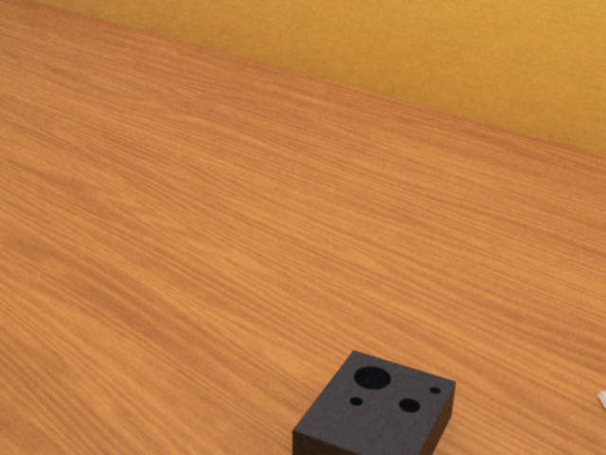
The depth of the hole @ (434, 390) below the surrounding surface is 0.4 centimetres.
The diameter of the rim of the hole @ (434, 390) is 0.6 centimetres.
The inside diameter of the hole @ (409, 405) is 1.2 centimetres.
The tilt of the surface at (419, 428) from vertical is 90 deg.
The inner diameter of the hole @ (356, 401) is 0.8 centimetres.
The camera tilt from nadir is 63 deg.
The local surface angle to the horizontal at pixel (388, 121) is 0 deg.
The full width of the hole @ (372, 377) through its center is 2.2 centimetres.
